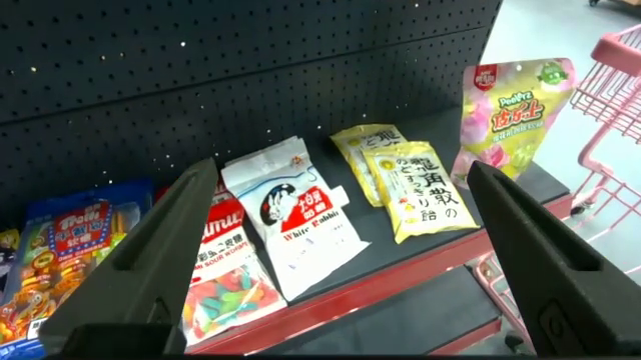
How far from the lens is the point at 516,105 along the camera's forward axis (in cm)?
47.2

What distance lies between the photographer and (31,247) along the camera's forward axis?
43.5 cm

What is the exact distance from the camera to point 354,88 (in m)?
0.591

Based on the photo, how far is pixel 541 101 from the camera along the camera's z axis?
0.474 m

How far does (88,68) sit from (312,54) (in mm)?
311

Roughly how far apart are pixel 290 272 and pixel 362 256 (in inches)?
4.10

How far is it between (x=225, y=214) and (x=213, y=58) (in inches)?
8.88

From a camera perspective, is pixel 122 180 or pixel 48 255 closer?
pixel 48 255

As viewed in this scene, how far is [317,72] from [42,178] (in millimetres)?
448

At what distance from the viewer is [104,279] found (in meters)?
0.075

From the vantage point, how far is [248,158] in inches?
20.28

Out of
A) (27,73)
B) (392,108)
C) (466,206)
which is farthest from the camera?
(392,108)

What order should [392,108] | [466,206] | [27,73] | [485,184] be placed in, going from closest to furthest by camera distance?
[485,184] < [27,73] < [466,206] < [392,108]

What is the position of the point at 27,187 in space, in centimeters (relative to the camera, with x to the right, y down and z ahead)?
(-43.1, 0.2, 47.9)

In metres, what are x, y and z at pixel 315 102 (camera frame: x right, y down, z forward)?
(-0.006, -0.148, 0.579)

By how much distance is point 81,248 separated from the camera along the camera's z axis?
43.6 centimetres

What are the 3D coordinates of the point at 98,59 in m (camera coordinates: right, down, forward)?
(-0.284, -0.163, 0.417)

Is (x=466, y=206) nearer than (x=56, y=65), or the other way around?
(x=56, y=65)

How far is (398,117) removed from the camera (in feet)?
2.212

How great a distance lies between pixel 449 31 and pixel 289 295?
0.531 meters

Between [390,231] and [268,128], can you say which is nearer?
[390,231]

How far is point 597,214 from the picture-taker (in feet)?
3.478
